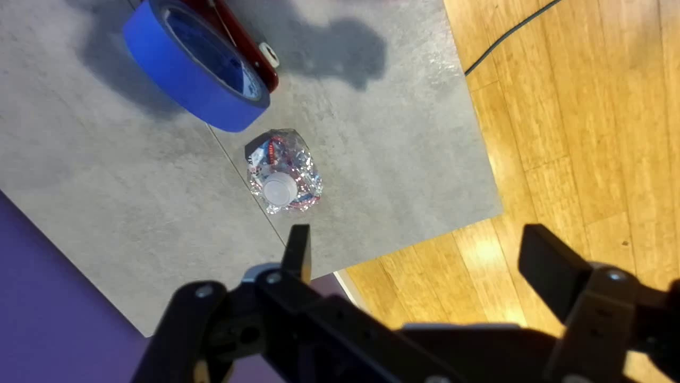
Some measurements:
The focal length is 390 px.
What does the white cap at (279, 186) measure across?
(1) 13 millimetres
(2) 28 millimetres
2
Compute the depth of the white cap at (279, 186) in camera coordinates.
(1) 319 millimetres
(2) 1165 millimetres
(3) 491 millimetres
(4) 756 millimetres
1
